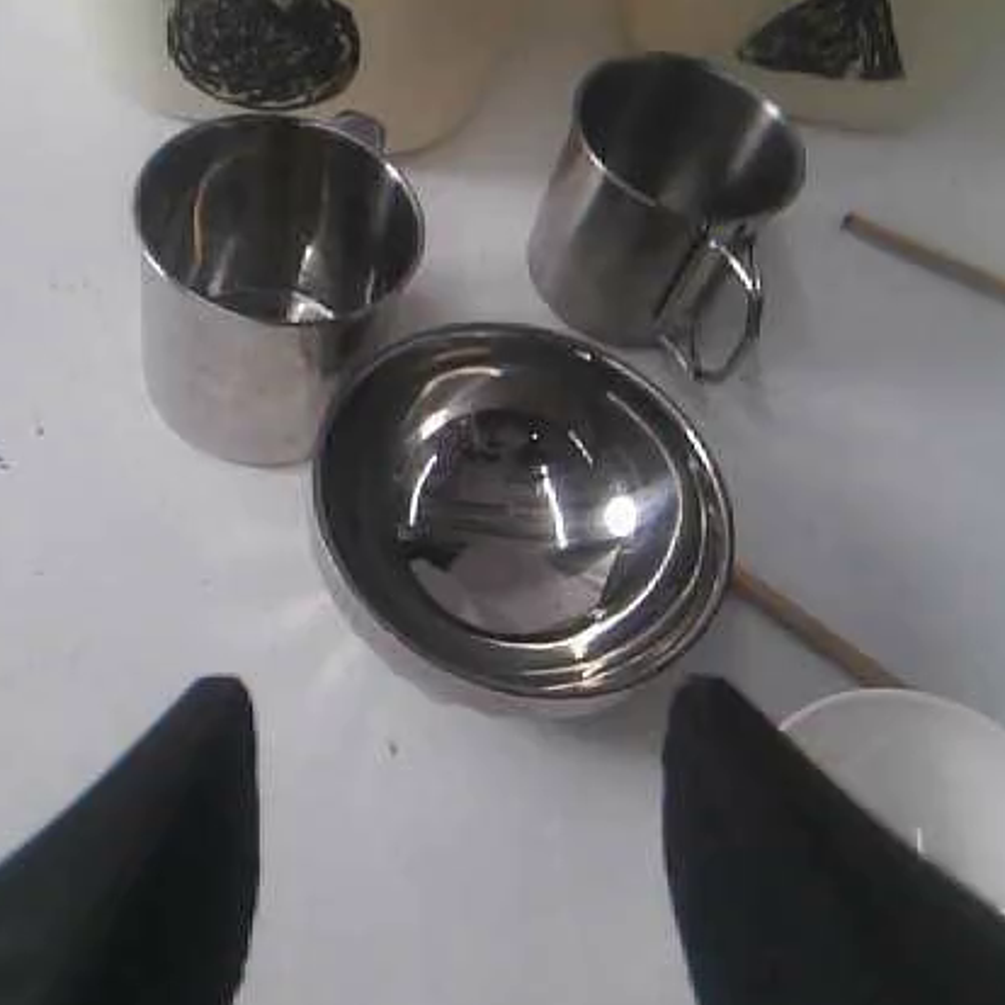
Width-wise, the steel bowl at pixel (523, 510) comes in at 11.4 centimetres.
